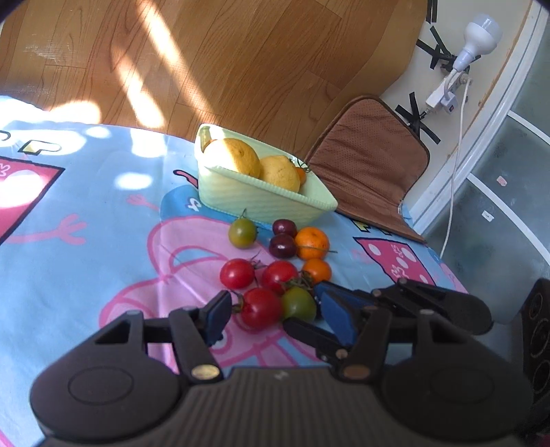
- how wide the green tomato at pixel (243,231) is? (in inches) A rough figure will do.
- 1 in.
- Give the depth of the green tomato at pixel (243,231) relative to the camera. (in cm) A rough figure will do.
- 23 cm.
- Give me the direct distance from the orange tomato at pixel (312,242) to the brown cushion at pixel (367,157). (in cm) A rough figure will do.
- 39 cm.
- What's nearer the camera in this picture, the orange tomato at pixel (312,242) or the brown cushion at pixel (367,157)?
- The orange tomato.
